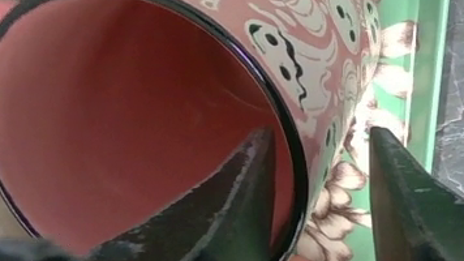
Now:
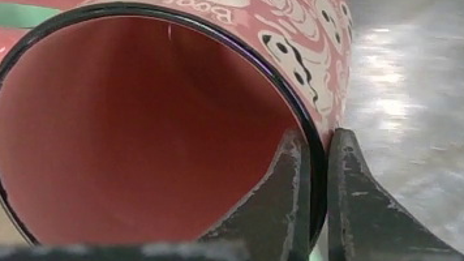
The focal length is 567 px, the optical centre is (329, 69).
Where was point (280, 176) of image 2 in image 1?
on the gripper
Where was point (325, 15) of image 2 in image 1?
moved
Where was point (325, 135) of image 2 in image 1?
on the gripper
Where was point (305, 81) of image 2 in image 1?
moved
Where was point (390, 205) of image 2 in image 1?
on the gripper
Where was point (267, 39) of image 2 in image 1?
moved
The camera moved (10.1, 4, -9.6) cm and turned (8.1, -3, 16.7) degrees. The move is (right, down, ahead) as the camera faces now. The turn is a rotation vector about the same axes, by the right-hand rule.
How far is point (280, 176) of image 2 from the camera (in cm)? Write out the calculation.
In image 1: it moves with the camera, so can't triangulate
Estimated depth ≈ 10.4 cm
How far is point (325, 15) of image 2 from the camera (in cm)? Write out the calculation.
In image 1: it moved, so can't triangulate
Estimated depth ≈ 16.8 cm
